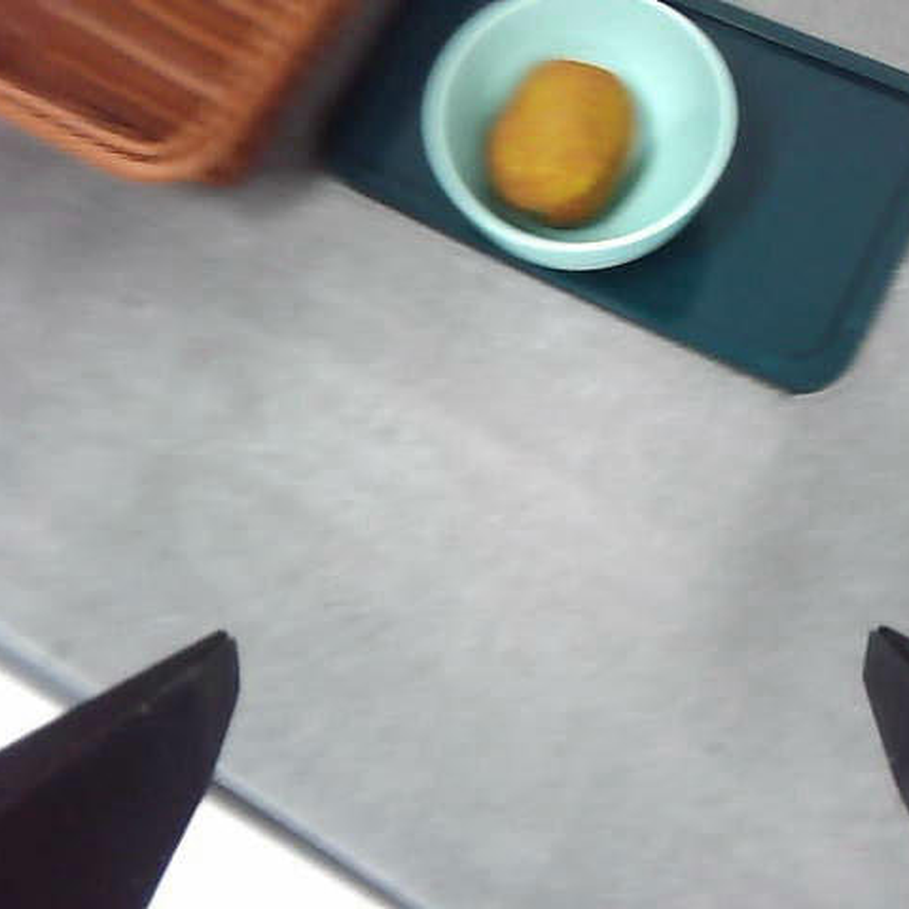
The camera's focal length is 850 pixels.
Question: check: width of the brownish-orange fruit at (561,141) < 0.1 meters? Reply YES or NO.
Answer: YES.

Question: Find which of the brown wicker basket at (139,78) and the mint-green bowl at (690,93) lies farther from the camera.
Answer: The brown wicker basket.

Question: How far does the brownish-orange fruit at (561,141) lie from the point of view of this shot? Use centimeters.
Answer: 35.3 centimeters.

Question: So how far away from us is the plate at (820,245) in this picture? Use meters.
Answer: 0.382 meters.

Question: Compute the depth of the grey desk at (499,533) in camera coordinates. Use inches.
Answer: 14.3 inches.

